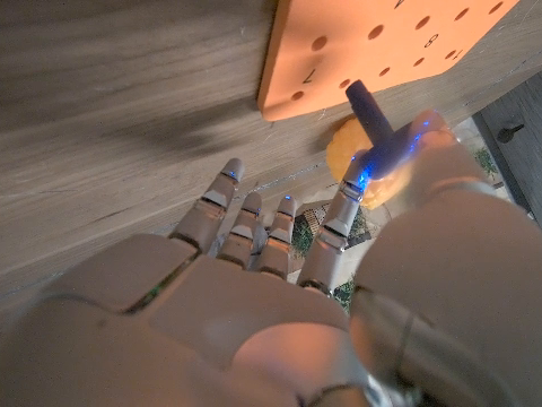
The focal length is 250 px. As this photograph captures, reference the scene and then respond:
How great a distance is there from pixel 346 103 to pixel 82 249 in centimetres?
32.6

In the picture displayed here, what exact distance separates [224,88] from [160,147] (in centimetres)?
6.3

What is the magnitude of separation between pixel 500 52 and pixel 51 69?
449mm

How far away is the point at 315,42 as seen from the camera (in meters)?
0.137

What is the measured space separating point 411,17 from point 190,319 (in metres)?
0.187

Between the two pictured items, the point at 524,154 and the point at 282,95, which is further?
the point at 524,154

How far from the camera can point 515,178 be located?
1607 millimetres

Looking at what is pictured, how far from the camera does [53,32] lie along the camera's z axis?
9.6 centimetres

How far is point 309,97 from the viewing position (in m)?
0.184

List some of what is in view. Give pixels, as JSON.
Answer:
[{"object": "blue peg", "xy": [373, 117]}]

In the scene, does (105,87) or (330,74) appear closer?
(105,87)

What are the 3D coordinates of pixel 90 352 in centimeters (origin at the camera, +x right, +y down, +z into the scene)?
(-3.5, 2.7, 5.2)

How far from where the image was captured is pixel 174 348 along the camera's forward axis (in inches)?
2.20

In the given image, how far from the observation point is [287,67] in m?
0.145

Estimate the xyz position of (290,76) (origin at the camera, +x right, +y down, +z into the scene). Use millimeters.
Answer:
(13, -70, 154)

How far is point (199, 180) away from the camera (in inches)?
10.57

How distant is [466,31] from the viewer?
7.52 inches

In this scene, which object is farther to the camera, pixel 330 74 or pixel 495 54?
pixel 495 54
